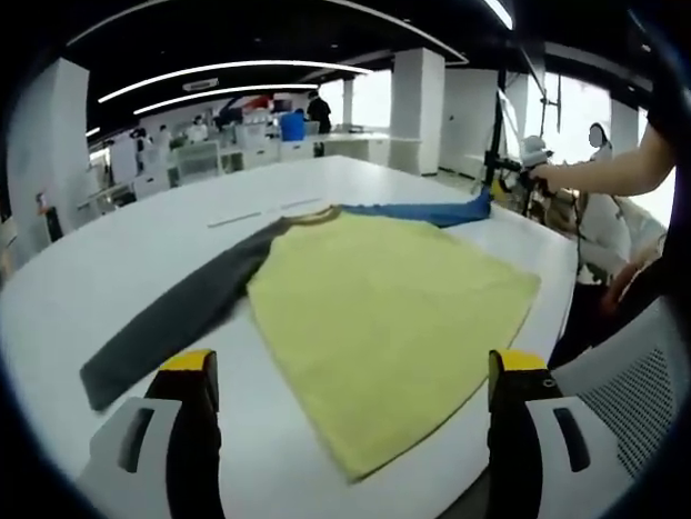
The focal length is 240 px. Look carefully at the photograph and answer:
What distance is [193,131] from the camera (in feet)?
13.586

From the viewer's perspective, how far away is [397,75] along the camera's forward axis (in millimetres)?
3496

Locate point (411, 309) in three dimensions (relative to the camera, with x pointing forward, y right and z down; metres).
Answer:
(0.263, 0.077, 0.058)

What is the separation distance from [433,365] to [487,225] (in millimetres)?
413

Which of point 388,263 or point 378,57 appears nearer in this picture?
point 388,263

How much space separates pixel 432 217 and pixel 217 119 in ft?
21.046

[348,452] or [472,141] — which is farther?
[472,141]

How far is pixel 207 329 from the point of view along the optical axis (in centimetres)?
23.0

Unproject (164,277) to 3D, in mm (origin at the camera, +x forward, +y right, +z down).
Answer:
(302, -296, 31)

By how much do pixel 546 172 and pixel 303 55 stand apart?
18.562ft

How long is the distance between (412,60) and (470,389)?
4946 mm

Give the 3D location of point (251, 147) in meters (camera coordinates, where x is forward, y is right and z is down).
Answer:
(2.060, -0.960, -1.126)

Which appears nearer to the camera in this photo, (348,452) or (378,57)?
(348,452)

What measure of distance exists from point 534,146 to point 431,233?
330mm

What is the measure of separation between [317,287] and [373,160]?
3047 mm

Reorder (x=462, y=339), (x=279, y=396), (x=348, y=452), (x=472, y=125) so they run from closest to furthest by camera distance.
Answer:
(x=348, y=452) < (x=279, y=396) < (x=462, y=339) < (x=472, y=125)

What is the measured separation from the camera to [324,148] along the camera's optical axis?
137.81 inches

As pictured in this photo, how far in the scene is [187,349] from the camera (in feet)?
0.663

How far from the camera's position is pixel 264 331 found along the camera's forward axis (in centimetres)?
23.5

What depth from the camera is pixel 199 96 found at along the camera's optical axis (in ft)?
13.798

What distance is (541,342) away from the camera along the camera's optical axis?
201 millimetres

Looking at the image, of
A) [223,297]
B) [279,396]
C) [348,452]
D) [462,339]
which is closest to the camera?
[348,452]

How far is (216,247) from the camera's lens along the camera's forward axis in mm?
383
